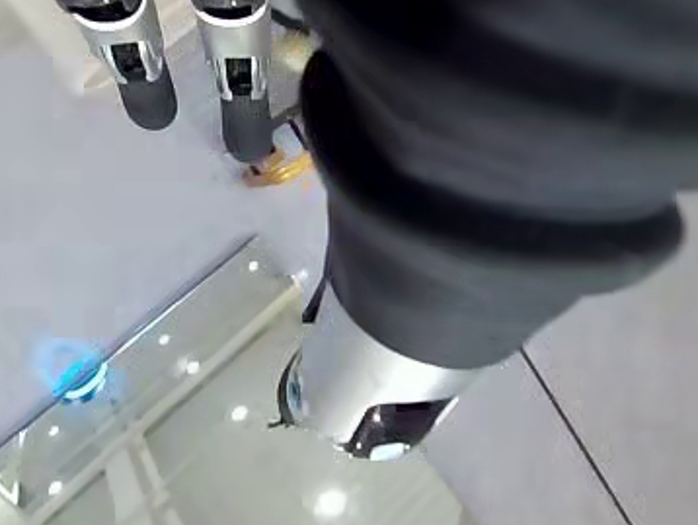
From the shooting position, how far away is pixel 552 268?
76 mm

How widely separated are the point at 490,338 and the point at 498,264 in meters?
0.033

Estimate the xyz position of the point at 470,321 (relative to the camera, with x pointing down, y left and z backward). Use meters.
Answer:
(0.009, -0.018, -0.092)

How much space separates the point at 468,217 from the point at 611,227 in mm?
18

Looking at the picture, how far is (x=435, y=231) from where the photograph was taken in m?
0.070

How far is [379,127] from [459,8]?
0.019 meters

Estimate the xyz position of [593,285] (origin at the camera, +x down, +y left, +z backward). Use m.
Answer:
(0.003, -0.033, -0.081)

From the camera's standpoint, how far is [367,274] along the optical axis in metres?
0.085

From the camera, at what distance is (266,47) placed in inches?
6.40

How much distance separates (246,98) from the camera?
0.188 meters

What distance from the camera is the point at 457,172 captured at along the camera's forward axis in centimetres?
6.8

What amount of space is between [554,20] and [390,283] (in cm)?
4.0

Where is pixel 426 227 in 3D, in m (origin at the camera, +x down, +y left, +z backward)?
(-0.004, -0.009, -0.070)

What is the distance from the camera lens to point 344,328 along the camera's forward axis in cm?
11.4

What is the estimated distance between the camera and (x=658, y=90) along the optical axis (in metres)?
0.059

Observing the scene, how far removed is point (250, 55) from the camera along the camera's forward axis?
0.160m
